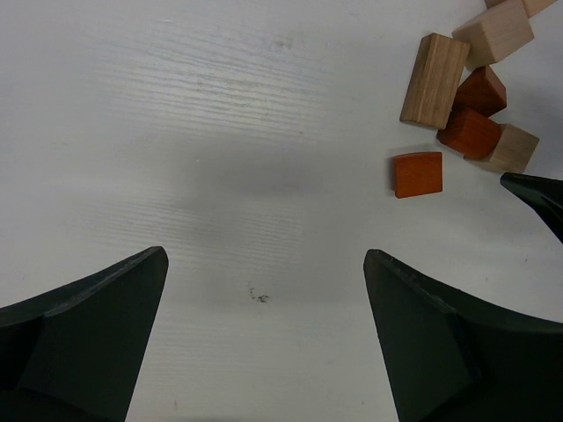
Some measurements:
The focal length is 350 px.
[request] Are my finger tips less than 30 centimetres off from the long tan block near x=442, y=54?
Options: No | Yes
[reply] Yes
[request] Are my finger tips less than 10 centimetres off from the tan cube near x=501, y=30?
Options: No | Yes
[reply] No
